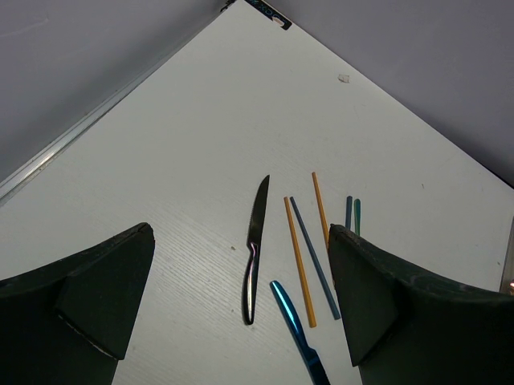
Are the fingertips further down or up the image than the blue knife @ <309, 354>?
The fingertips are further up in the image.
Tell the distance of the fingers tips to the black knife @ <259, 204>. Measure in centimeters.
About 31.5 cm from the black knife @ <259, 204>.
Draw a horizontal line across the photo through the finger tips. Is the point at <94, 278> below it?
Yes.
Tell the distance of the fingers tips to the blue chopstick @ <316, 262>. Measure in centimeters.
About 33.4 cm from the blue chopstick @ <316, 262>.
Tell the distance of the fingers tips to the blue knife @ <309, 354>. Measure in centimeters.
About 32.8 cm from the blue knife @ <309, 354>.
